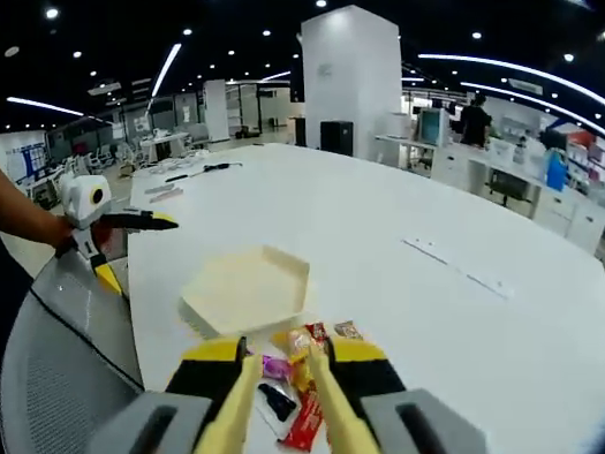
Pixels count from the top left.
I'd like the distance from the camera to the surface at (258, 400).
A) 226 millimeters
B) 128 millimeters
A
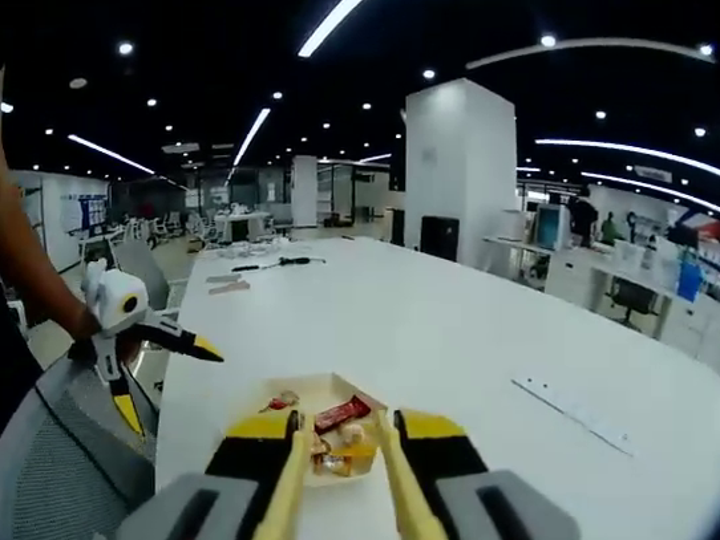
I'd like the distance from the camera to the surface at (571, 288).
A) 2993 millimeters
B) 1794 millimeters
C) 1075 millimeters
B
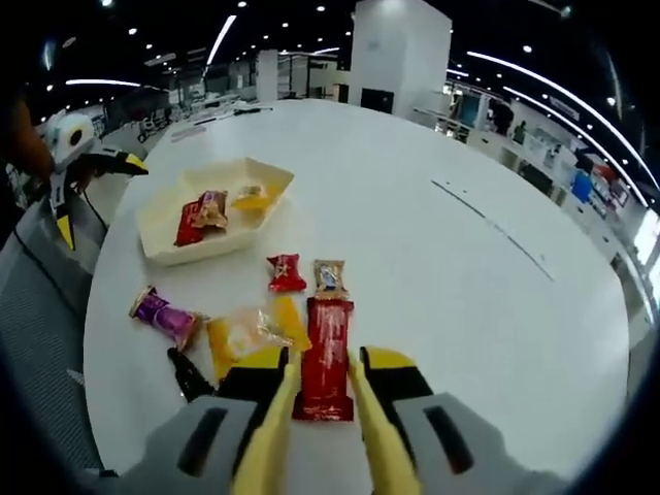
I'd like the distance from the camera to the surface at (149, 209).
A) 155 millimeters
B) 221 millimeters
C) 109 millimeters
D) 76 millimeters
B
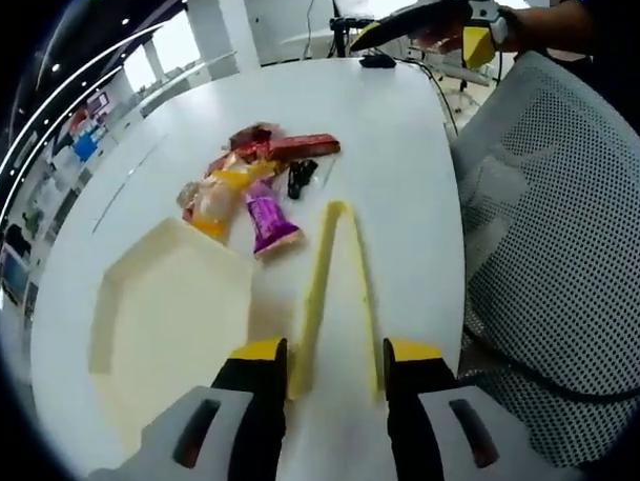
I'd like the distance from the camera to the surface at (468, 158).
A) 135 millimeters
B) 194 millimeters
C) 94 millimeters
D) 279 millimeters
B
